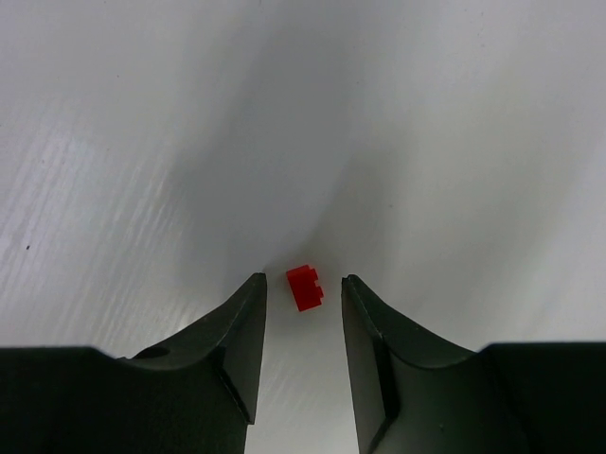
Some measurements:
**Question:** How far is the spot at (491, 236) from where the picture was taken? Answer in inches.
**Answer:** 6 inches

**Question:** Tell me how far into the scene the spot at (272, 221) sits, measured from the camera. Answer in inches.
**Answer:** 6 inches

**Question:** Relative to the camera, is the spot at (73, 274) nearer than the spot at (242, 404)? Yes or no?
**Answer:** no

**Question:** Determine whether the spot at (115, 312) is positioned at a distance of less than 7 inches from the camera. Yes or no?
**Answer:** yes

